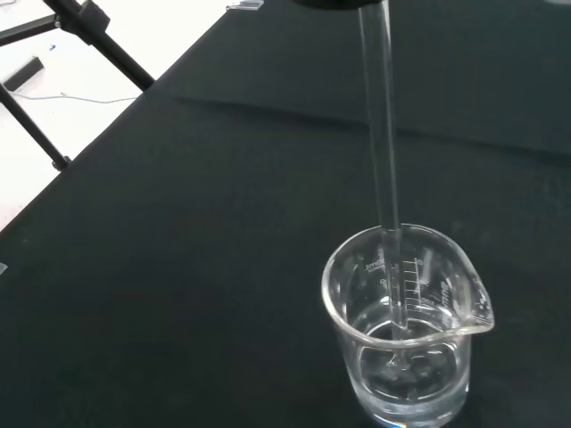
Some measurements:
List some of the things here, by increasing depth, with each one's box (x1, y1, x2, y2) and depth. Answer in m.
- clear glass beaker: [322, 225, 494, 428]; 0.250 m
- black metal tripod: [0, 0, 154, 171]; 0.564 m

